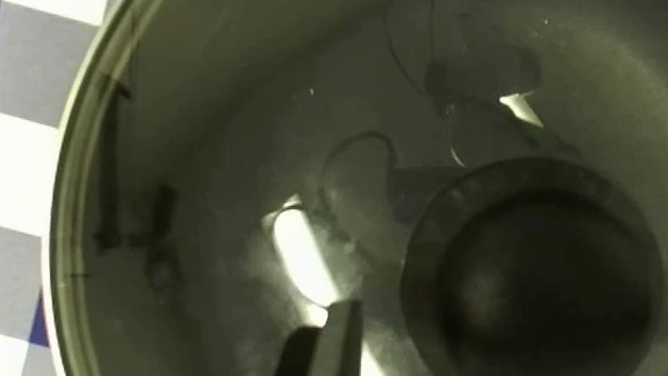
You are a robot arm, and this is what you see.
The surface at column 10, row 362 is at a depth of 33cm.
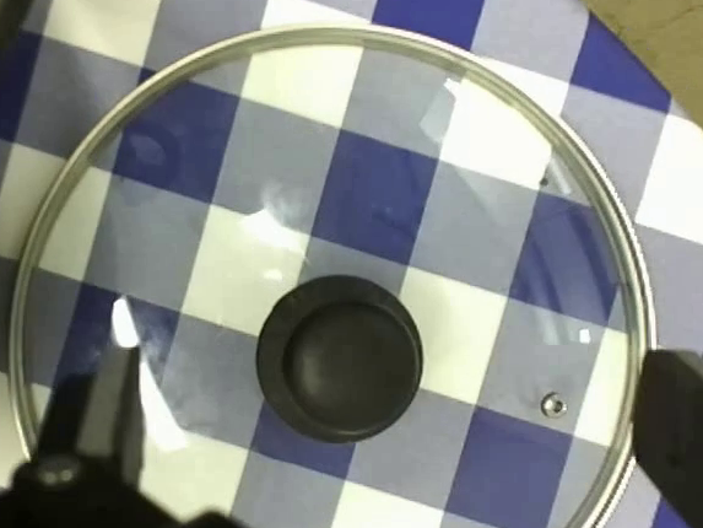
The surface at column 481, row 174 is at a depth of 36cm.
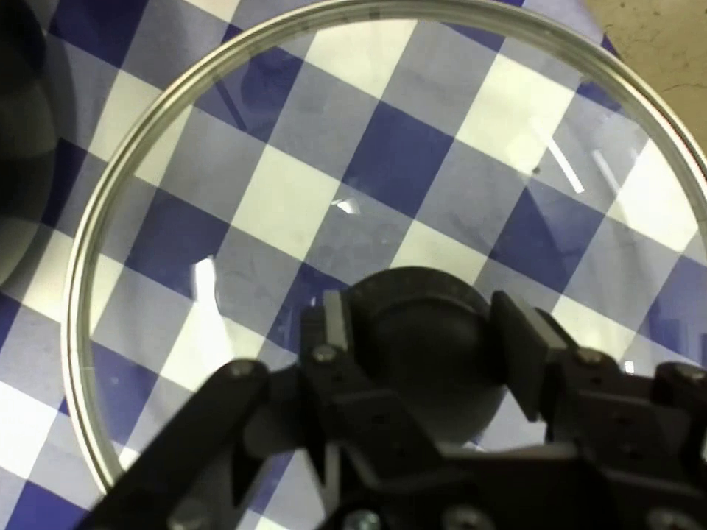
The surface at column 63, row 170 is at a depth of 26cm.
